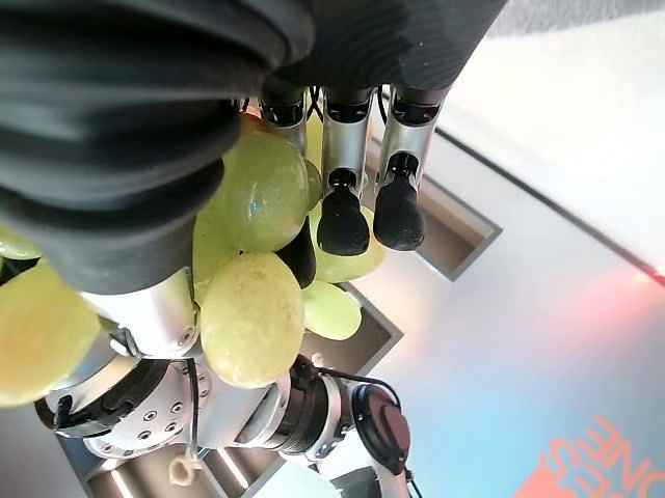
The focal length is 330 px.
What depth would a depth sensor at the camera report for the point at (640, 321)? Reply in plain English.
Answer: The point at (640, 321) sits about 45 inches away.
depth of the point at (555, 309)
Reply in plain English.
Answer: Approximately 46 inches.
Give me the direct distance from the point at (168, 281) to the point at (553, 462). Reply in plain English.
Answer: About 53 inches apart.
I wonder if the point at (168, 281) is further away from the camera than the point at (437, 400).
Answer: no
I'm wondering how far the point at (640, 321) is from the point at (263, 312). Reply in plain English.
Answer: roughly 61 inches
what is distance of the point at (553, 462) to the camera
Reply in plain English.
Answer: It's roughly 40 inches from the lens.
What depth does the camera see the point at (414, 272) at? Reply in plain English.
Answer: I'd say 50 inches.
